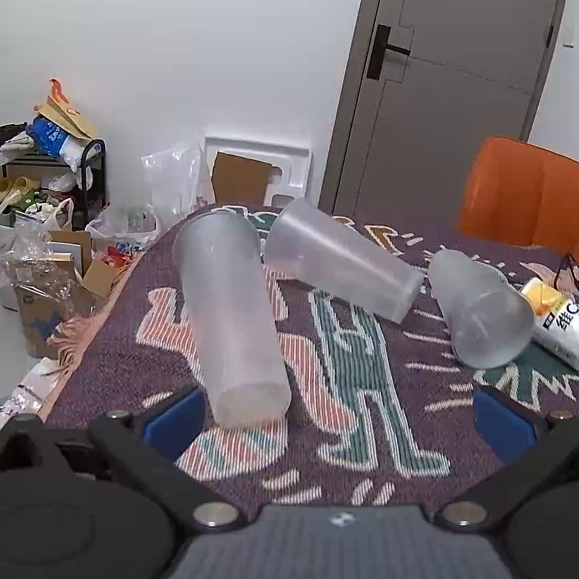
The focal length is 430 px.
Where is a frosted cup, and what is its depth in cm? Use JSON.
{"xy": [216, 249], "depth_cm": 33.7}
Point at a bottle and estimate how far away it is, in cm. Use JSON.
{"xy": [571, 331], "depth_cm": 39.4}
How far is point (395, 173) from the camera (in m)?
1.78
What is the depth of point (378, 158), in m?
1.74
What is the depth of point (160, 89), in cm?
150.2
